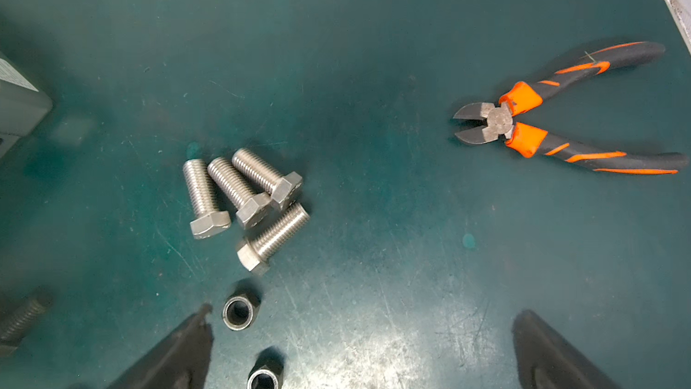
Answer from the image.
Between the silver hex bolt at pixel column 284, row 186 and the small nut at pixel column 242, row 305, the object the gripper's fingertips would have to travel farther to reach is the small nut.
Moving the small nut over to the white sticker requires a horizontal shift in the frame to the left.
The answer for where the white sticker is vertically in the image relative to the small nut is up.
